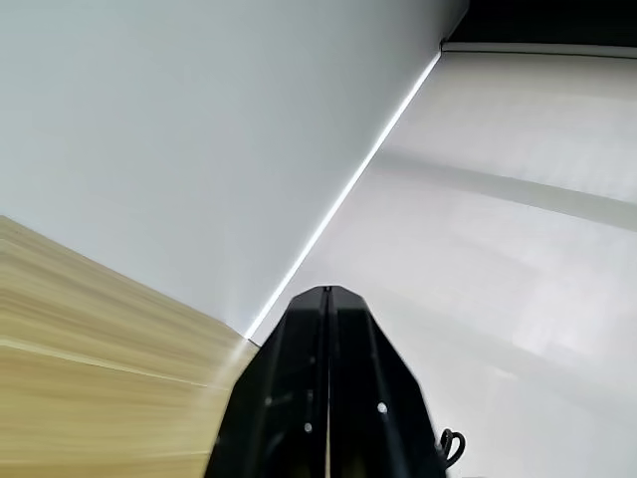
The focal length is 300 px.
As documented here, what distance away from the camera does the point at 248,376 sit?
6.3cm

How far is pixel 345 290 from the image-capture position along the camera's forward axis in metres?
0.086

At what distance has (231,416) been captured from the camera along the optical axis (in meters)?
0.056

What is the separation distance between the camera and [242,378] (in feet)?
0.207

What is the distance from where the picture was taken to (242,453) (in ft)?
0.158
